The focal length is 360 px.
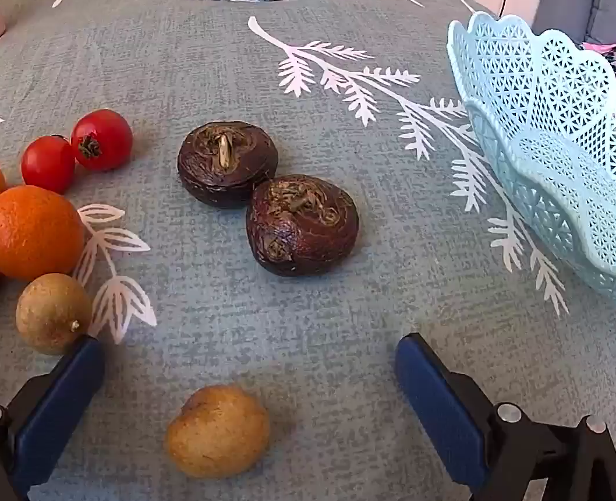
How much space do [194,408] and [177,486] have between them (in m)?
0.03

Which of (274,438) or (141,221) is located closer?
(274,438)

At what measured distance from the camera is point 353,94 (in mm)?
187

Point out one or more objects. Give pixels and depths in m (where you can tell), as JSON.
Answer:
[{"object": "small tan fruit", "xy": [219, 431], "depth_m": 0.077}, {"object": "light-blue lattice basket", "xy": [601, 184]}]

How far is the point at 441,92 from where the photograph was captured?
0.20m

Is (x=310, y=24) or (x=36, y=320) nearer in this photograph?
(x=36, y=320)

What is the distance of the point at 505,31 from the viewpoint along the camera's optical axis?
171 mm

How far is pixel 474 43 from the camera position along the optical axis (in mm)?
160

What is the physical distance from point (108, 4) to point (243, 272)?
0.31 metres

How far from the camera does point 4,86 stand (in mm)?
169

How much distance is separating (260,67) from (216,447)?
7.74 inches

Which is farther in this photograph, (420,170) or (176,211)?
(420,170)

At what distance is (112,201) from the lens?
0.13 meters

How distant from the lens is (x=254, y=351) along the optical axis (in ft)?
0.36

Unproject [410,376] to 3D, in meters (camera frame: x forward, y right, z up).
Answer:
(0.101, 0.032, -0.037)

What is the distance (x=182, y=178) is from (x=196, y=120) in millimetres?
50

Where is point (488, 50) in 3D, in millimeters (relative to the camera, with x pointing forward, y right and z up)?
(171, 114, 115)

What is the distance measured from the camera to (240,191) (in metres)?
0.13
